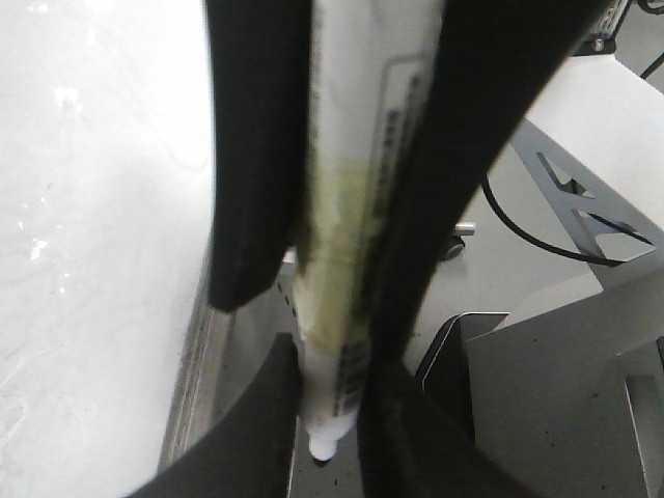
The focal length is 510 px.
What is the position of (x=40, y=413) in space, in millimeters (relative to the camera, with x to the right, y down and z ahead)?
(-99, 63, 176)

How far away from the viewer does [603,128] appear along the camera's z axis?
0.443 metres

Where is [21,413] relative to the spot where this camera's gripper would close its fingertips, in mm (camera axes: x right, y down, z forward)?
(-103, 29, 56)

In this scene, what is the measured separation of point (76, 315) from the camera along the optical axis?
7.64 inches

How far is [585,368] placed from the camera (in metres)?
0.562

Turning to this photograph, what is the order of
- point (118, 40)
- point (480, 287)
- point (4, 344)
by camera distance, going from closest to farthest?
point (4, 344) < point (118, 40) < point (480, 287)

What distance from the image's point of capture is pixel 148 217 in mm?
229

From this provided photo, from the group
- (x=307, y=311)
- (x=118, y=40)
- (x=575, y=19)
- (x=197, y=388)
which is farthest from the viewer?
(x=118, y=40)

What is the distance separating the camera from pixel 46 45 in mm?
220

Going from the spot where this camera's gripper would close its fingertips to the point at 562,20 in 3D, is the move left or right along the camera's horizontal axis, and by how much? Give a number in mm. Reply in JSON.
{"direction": "right", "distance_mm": 27}

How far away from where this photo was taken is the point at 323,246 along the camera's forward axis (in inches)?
3.04

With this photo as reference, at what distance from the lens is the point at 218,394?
204 millimetres

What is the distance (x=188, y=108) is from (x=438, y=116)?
0.221m

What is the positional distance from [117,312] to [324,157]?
0.547 ft

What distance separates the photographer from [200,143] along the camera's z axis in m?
0.260

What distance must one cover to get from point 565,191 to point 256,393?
46.7cm

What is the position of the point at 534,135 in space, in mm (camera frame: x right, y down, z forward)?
(177, -81, 450)

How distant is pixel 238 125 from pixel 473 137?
31 millimetres

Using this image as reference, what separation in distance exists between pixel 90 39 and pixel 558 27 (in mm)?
231

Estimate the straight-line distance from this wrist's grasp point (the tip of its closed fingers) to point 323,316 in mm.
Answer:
36

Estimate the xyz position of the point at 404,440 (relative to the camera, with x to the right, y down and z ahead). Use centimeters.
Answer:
(1.0, 3.1, 7.4)

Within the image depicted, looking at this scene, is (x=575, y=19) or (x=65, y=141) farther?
(x=65, y=141)

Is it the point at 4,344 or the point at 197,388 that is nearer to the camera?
the point at 4,344

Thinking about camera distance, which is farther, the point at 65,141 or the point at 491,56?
the point at 65,141

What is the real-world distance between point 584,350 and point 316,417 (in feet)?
1.809

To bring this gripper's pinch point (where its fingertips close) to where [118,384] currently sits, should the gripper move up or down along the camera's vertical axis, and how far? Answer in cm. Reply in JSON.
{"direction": "down", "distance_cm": 2.6}

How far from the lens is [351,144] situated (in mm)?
65
